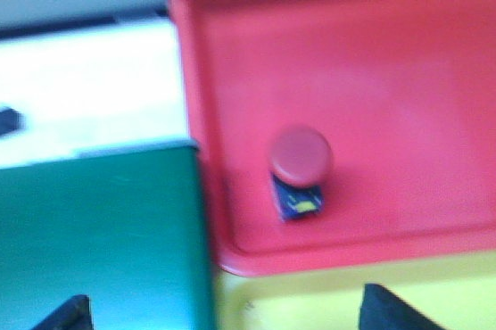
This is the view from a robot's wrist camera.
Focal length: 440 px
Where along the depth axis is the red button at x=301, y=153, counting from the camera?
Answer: roughly 26.6 cm
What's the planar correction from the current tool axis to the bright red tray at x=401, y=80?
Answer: 14.4 cm right, 3.8 cm up
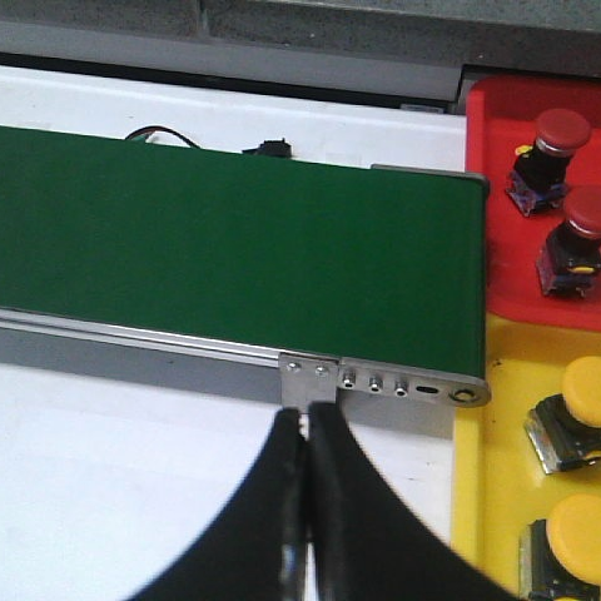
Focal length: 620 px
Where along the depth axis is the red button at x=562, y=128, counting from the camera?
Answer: roughly 42.0 cm
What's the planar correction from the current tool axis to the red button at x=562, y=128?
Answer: 17.1 cm right, 2.3 cm up
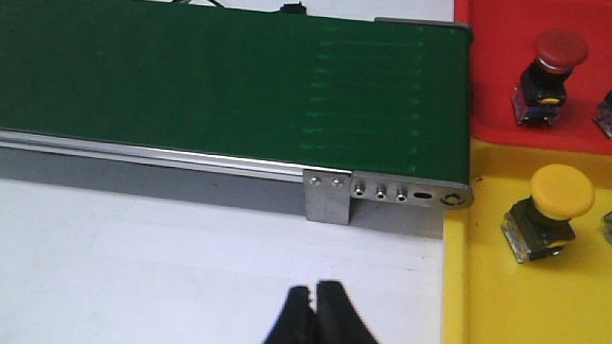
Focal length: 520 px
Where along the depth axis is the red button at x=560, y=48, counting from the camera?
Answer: roughly 38.7 cm
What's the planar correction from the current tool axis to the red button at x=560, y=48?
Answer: 17.8 cm right, 2.7 cm up
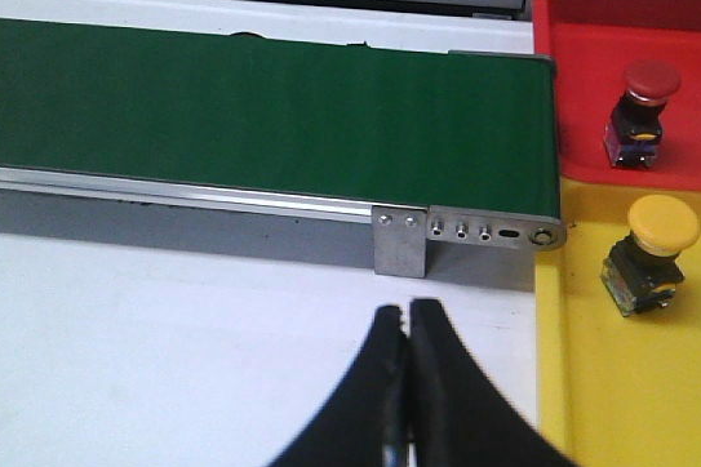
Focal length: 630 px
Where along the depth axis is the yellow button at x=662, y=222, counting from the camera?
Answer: roughly 34.9 cm
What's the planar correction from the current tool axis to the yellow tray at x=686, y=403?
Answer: 15.3 cm right, 17.2 cm down
